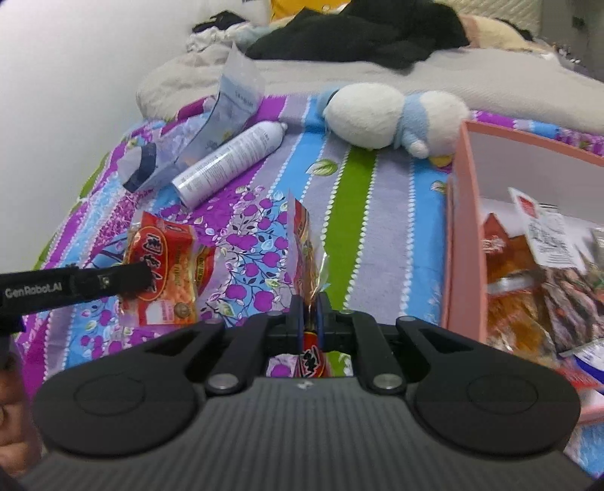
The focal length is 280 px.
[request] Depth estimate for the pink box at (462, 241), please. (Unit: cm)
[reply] Approximately 23.0 centimetres
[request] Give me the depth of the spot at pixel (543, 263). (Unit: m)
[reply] Approximately 0.195 metres
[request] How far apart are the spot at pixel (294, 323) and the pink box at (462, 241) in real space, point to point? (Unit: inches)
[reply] Approximately 7.9 inches
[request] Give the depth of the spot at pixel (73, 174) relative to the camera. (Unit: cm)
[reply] Approximately 86.1 centimetres
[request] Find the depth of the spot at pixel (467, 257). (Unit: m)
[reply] Approximately 0.203 metres
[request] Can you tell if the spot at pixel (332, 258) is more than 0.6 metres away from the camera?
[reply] No
